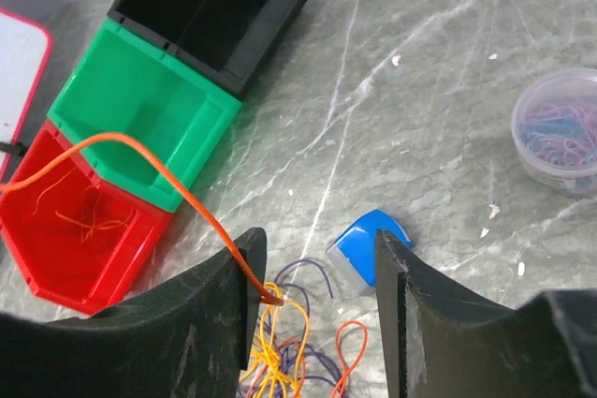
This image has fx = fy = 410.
Prompt: Sideways direction to move the gripper away from the black bin near [215, 12]?
Response: right

Prompt: Determine whether the black bin near [215, 12] is down or up from the red bin near [80, 231] in the image.
Response: up

Prompt: To put the black bin near [215, 12] where the red bin near [80, 231] is, should it go right or left in the photo?
Response: left

